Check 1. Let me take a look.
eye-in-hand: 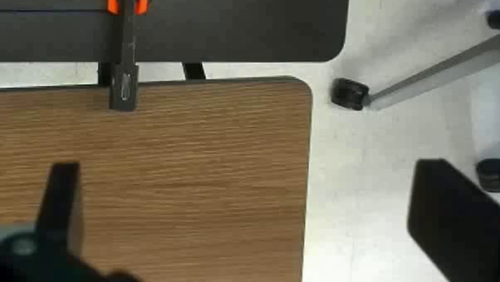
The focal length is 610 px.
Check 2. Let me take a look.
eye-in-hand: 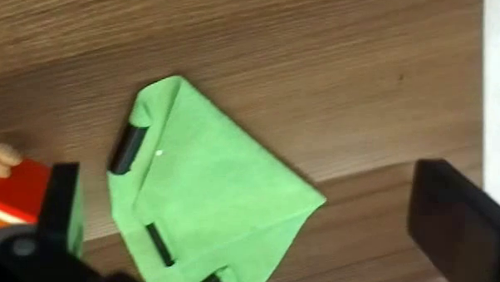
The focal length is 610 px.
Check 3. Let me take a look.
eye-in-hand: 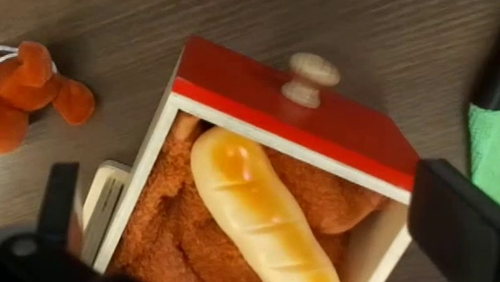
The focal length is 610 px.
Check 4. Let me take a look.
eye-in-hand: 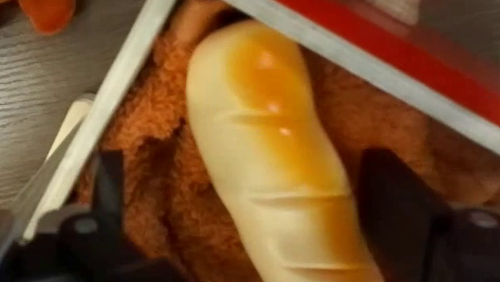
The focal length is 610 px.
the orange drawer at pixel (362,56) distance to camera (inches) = 5.4
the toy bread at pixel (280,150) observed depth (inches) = 5.8
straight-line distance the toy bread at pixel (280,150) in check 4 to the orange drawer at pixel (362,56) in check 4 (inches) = 1.1
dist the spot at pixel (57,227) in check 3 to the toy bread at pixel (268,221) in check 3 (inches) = 5.6
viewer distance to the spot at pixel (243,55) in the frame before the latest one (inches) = 12.6
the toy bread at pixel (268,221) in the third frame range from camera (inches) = 10.0
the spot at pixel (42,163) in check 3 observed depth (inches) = 14.1
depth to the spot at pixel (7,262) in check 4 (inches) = 4.2
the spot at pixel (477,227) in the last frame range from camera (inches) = 5.1
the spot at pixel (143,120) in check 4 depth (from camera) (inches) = 6.6
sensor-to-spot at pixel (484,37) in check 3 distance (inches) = 12.4
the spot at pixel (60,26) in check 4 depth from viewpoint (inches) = 9.1
